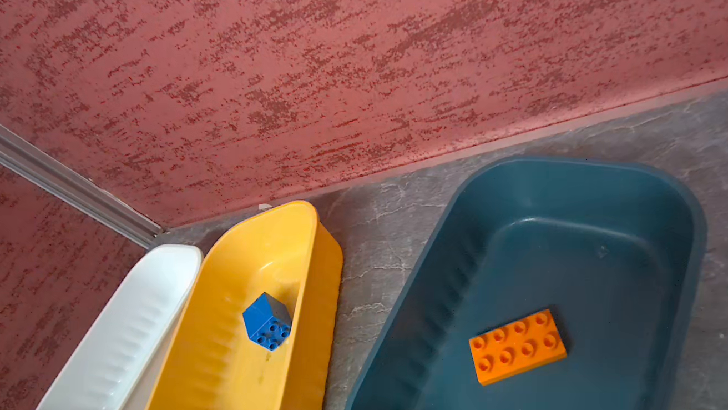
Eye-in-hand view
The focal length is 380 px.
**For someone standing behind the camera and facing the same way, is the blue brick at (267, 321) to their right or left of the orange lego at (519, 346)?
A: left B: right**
A

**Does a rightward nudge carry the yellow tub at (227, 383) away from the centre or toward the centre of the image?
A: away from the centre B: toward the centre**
B

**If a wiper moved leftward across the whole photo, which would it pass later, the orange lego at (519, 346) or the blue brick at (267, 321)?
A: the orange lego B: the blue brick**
B

